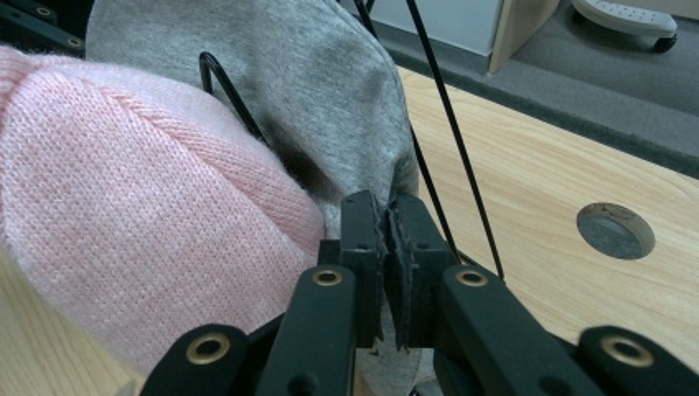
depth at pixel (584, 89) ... 1247 mm
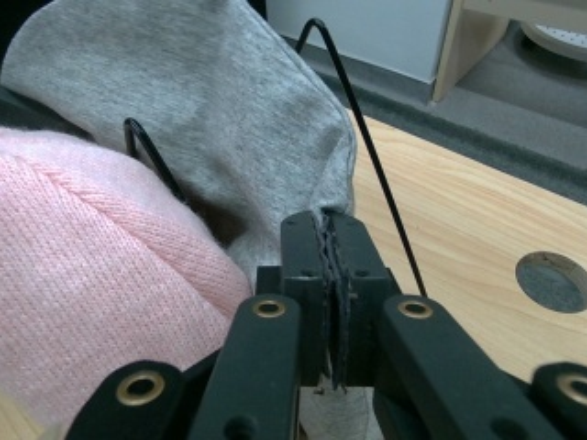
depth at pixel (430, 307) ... 71 mm
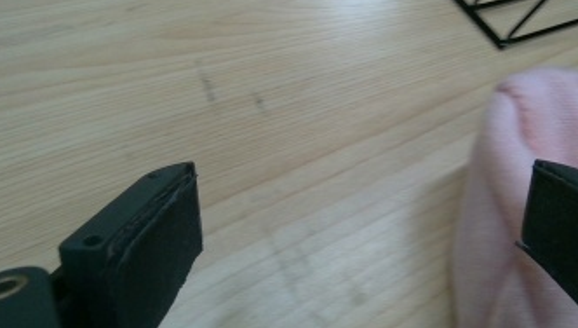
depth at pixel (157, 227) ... 77 mm
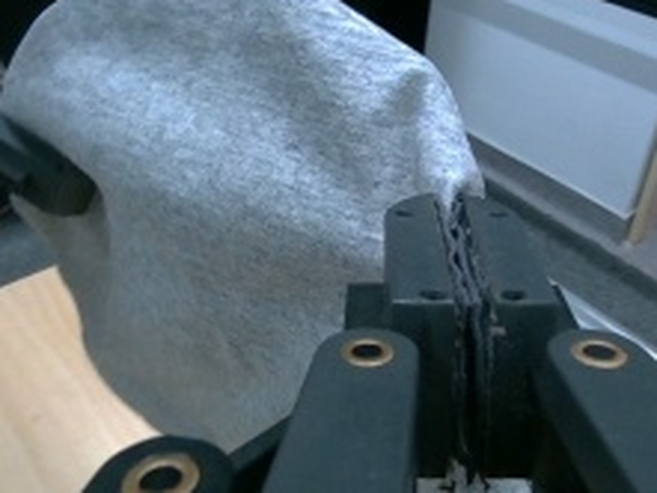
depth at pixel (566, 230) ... 1613 mm
